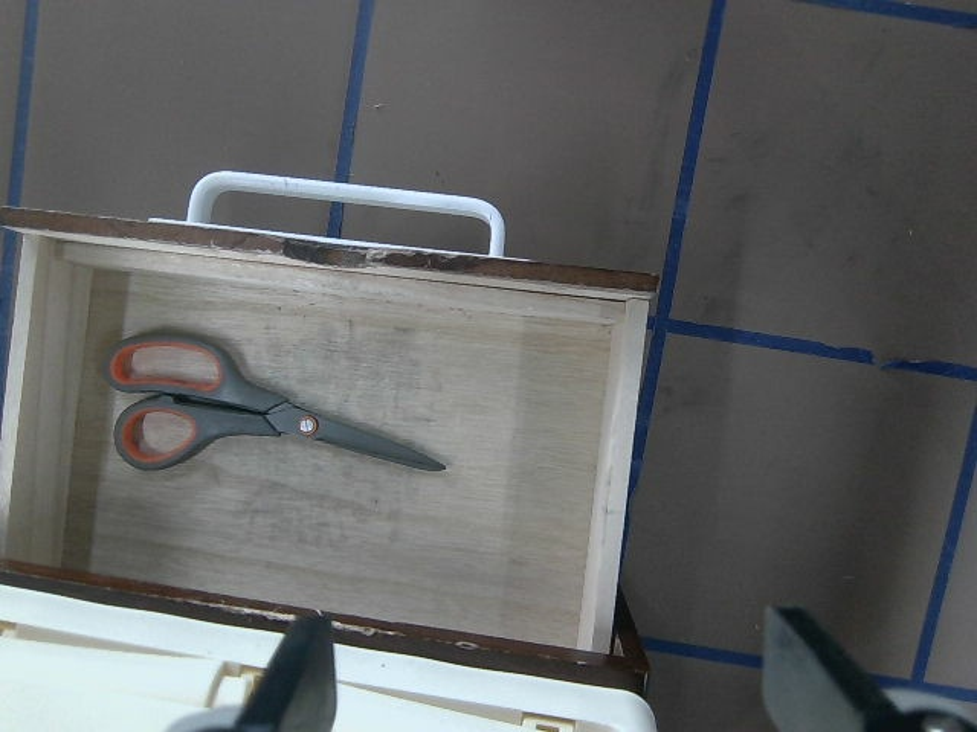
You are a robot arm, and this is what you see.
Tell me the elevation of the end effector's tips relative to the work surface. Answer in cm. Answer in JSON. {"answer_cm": 35.9}
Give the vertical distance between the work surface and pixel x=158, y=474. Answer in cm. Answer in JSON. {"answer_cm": 12.6}
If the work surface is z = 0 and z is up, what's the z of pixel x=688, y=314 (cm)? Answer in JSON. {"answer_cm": 0.0}
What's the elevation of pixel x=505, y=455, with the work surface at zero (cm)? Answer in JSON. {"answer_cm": 11.9}
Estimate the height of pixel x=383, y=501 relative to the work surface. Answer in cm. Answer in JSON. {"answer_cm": 12.4}
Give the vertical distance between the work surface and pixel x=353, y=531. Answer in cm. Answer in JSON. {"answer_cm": 12.6}
